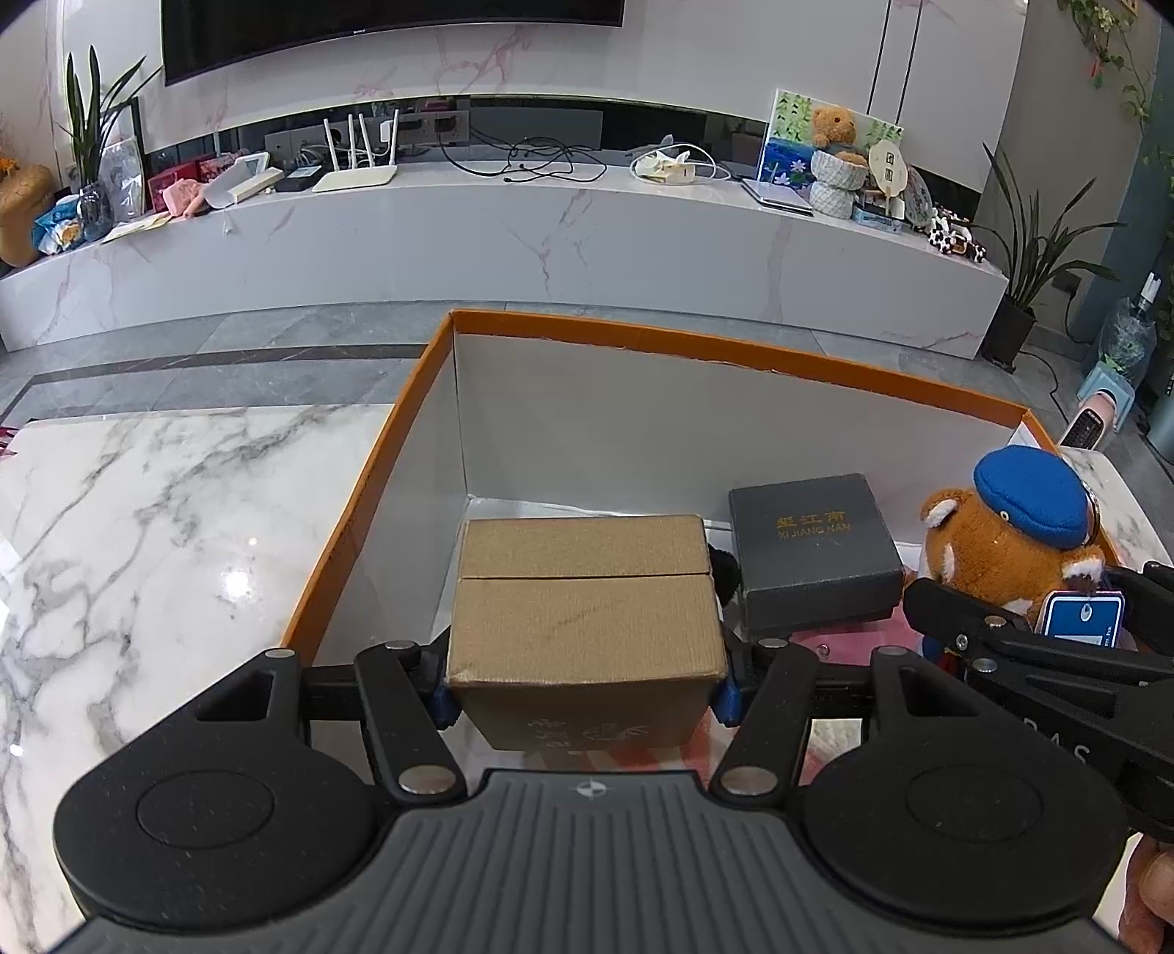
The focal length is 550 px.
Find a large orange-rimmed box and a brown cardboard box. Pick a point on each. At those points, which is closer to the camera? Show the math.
Large orange-rimmed box: at (558, 327), depth ~ 21.6 cm
Brown cardboard box: at (584, 624), depth ~ 10.6 cm
Comparison: 10.6 < 21.6
Closer to the camera: brown cardboard box
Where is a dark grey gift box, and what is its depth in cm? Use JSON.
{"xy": [815, 551], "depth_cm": 22.5}
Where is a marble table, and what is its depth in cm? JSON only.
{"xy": [147, 529], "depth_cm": 25.8}
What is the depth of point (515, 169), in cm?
112.2
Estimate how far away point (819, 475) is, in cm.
26.0
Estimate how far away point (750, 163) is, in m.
1.262
